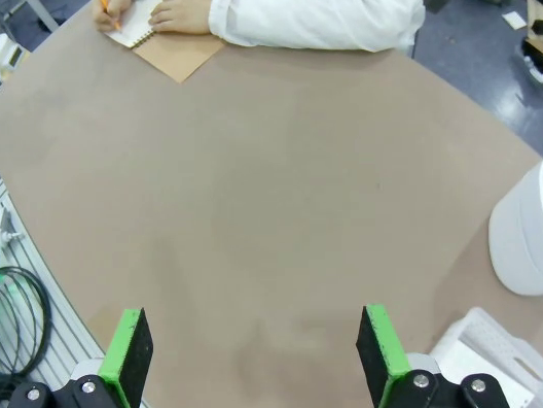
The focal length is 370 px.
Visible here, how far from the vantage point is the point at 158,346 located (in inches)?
16.39

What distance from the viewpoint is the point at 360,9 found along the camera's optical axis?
0.470m

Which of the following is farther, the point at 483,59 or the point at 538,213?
the point at 483,59

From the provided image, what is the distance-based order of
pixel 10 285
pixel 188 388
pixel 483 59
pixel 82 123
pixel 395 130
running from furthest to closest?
pixel 483 59, pixel 10 285, pixel 82 123, pixel 395 130, pixel 188 388

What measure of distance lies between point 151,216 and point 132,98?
210 millimetres

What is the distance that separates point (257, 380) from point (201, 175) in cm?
26.7

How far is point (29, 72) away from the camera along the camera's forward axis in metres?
0.630

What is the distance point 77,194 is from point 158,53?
269 mm

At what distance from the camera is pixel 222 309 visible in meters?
0.424

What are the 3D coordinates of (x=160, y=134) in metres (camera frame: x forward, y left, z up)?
(0.520, 0.159, 0.101)

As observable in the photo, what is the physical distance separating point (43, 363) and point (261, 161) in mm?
552

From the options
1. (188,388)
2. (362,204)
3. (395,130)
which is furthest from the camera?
(395,130)

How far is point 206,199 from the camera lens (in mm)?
475

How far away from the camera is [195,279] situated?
1.446 feet

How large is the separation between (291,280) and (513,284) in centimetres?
26.9

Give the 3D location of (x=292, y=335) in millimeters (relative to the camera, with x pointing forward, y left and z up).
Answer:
(404, -24, -147)

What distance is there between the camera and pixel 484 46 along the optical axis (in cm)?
157.0

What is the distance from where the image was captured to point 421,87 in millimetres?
495

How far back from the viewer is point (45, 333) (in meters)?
0.578

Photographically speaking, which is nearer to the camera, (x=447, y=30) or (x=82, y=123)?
(x=82, y=123)

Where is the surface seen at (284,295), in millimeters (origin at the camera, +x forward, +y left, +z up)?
(422, -15, -104)

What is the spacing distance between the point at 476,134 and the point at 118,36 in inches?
24.42

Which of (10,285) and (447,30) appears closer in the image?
(10,285)
